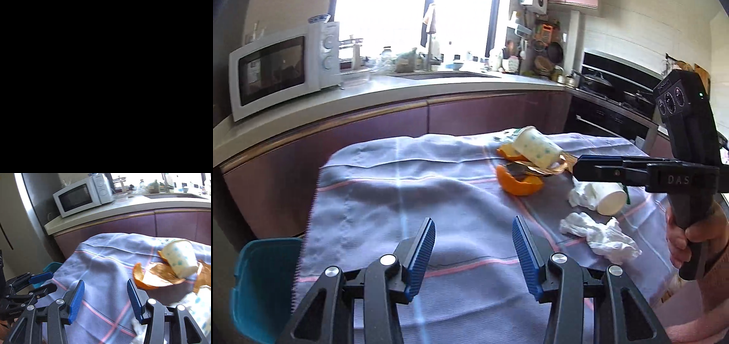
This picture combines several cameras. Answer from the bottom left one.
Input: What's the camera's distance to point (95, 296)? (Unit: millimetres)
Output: Looks like 232 mm.
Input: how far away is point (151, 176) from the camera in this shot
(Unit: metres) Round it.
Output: Roughly 0.84 m.
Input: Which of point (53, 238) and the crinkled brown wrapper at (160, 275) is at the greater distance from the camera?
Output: I'd go with point (53, 238).
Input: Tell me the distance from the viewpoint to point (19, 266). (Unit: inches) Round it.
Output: Close to 36 in.
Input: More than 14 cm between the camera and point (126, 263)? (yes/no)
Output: yes
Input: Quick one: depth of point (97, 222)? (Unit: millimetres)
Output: Somewhere near 607 mm.
